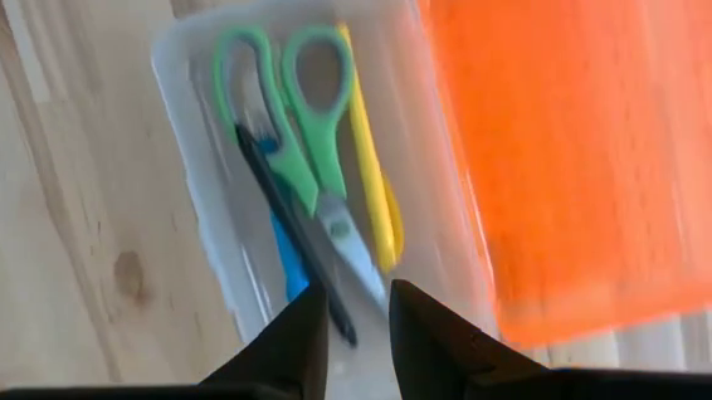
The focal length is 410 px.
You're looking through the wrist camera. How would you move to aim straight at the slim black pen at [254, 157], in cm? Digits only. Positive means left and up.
4.3, 1.5
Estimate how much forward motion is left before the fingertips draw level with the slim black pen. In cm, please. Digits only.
11.2
